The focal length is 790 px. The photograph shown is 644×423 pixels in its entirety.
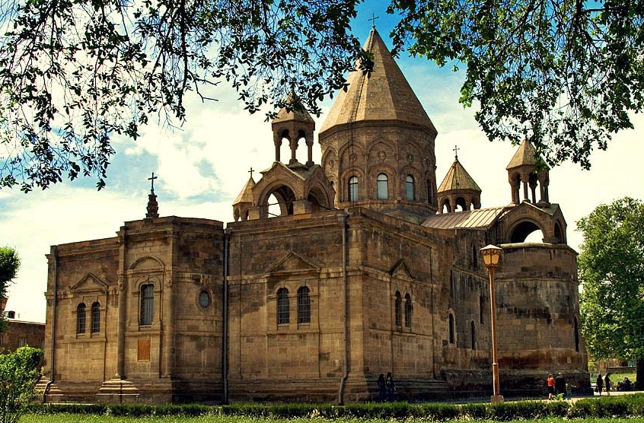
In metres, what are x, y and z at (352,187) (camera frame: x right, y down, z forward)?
(1.54, -1.23, 40.75)

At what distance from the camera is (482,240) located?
39.6 metres

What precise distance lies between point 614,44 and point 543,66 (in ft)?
4.44

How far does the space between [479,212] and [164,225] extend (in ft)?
62.8

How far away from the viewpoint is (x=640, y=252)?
46.8 m

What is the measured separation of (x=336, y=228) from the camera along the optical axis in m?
29.0

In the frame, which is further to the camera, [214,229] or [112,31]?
[214,229]

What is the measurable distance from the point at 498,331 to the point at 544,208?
7.01 m

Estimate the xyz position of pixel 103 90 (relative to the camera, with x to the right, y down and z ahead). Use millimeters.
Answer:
(-3660, -2018, 13273)

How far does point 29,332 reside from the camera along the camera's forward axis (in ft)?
178

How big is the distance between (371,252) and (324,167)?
1337 cm

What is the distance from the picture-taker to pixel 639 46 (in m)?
14.2

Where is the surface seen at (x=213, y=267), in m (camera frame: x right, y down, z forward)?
(-4.21, 2.17, 30.78)

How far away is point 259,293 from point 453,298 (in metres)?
9.97

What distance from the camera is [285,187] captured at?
3359 cm

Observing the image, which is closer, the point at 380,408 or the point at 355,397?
the point at 380,408

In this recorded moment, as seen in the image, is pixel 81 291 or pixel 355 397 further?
pixel 81 291

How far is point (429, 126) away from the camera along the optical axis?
4141 cm

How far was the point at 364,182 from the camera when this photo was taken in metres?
40.4

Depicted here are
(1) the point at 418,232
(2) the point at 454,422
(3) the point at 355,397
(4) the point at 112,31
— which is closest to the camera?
(4) the point at 112,31

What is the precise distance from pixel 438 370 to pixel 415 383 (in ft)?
8.53

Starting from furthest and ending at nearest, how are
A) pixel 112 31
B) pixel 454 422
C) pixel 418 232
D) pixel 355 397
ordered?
pixel 418 232 → pixel 355 397 → pixel 454 422 → pixel 112 31

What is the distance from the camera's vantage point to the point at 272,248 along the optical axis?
3030 centimetres
